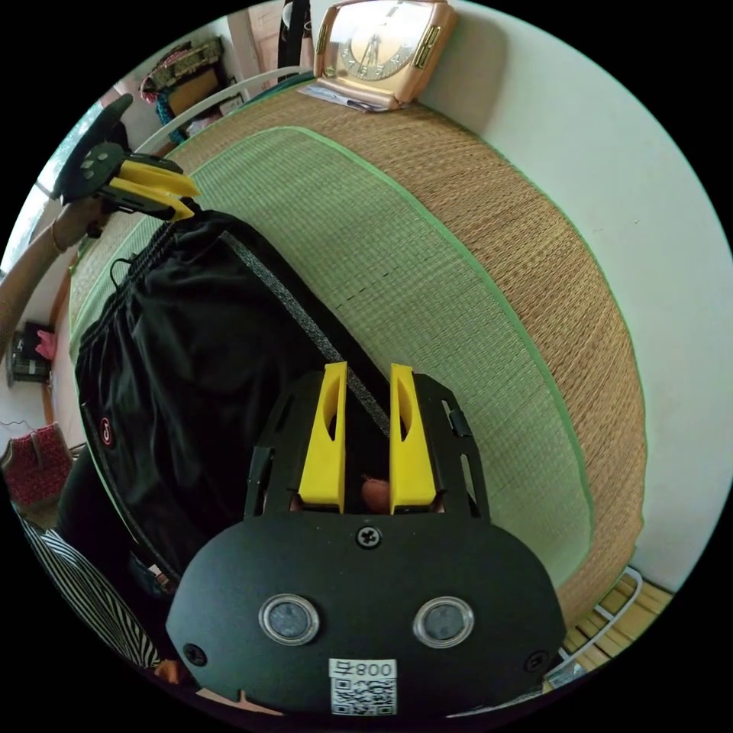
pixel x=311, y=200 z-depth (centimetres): 19.7
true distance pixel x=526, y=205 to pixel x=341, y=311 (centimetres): 31.3
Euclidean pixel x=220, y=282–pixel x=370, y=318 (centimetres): 15.8
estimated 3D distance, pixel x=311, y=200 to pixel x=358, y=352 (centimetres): 19.0
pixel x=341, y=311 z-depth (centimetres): 18.5
